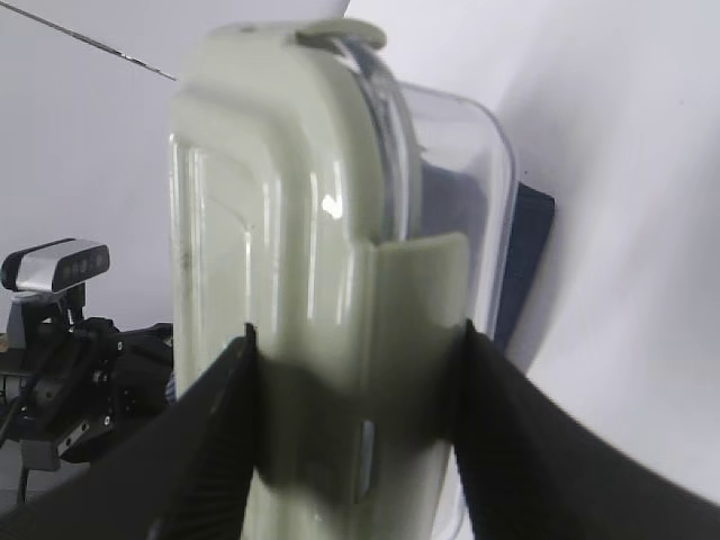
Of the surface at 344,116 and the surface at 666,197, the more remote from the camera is the surface at 666,197.
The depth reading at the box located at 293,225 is 9.5 centimetres.
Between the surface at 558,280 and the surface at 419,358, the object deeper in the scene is the surface at 558,280.
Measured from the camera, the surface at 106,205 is 71.8 centimetres away.
